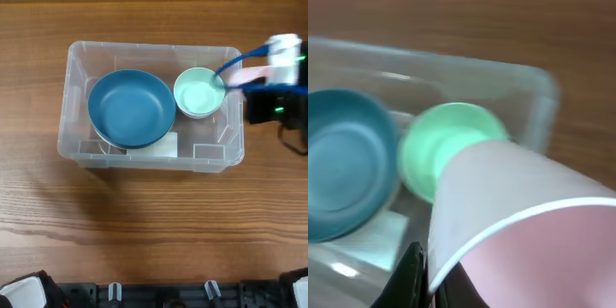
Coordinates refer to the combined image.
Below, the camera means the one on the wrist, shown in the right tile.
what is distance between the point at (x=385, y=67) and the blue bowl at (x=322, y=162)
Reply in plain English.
The distance is about 17.1 cm.
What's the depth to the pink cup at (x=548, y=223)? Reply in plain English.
Estimated at 15.6 cm.
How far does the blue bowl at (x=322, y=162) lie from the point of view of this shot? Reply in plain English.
I'd estimate 37.8 cm.
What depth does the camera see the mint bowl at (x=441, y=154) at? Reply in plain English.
35.9 cm or so.
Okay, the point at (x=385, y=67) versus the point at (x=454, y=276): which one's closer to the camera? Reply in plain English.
Pretty sure it's the point at (x=454, y=276).
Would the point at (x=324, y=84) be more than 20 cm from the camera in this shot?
Yes
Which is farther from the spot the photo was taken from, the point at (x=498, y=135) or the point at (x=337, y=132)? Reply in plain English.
The point at (x=337, y=132), I'd say.
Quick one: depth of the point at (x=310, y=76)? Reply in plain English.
It's 38.5 cm away.
